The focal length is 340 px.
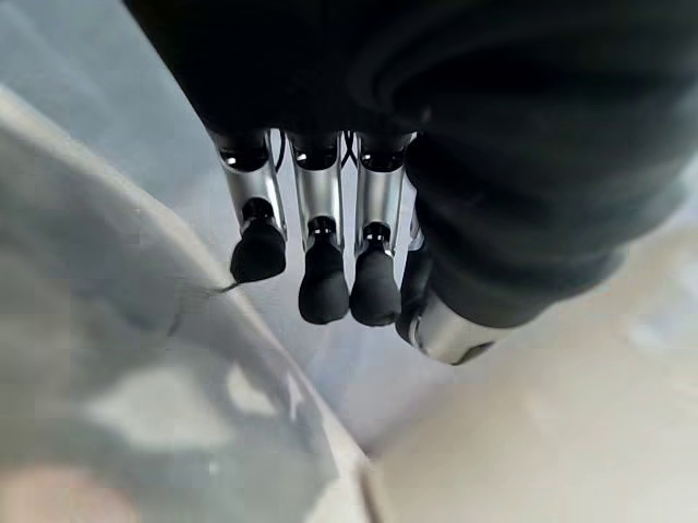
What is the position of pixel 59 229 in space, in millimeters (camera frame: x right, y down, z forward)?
(-88, -16, 101)

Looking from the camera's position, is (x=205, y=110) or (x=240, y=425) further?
(x=240, y=425)

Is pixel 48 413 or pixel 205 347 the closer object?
pixel 48 413

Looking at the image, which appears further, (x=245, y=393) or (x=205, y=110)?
(x=245, y=393)

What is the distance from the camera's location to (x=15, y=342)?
7.2 centimetres

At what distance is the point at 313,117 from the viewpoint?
0.065 metres

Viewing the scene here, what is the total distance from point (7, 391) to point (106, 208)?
0.086 metres

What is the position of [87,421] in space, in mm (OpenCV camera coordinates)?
(-53, 27, 68)

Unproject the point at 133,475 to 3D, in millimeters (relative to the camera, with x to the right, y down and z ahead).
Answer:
(-44, 38, 67)

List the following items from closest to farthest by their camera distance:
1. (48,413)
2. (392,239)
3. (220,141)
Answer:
(48,413) < (220,141) < (392,239)

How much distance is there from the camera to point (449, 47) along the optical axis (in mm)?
43

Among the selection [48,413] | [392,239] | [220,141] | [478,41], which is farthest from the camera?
[392,239]

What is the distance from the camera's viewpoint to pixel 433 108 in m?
0.052

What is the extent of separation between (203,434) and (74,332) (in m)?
0.039

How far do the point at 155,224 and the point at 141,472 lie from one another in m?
0.111

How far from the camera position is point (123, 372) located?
0.263ft

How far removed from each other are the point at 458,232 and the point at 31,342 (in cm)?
9.2

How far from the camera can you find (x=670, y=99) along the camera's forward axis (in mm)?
39

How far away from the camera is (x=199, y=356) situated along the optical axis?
0.105 m

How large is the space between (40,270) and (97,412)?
0.043 meters

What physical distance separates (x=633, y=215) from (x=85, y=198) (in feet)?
0.522

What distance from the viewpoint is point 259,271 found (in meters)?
0.111

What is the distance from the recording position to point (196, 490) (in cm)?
7.5
